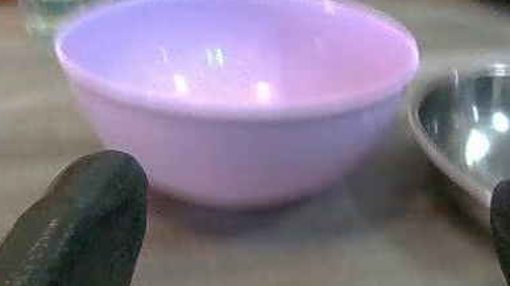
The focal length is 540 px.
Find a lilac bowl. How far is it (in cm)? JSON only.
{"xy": [236, 83], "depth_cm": 26.6}
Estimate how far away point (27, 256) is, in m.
0.065
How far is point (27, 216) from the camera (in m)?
0.073
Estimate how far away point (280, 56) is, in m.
0.268
